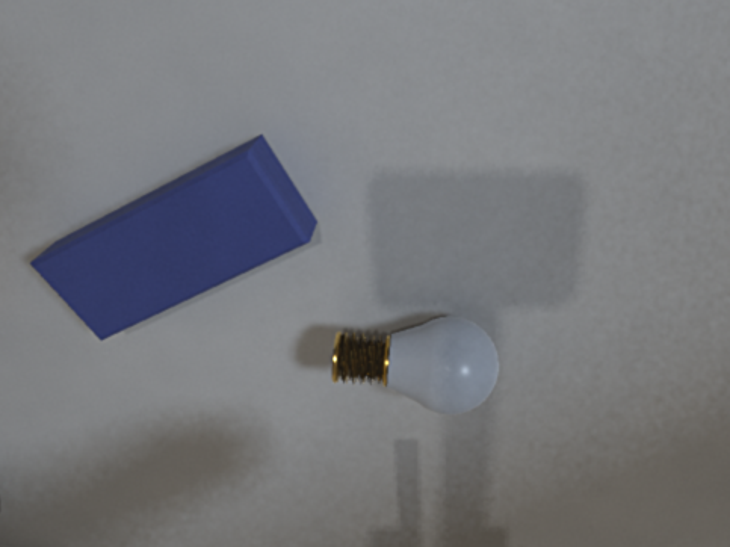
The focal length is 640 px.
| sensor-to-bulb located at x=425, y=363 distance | 18.9 cm |
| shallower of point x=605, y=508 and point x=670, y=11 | point x=670, y=11 |
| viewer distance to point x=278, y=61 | 18.0 cm |
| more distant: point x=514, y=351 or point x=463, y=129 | point x=514, y=351 |
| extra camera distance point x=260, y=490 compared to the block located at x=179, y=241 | 6.7 cm |
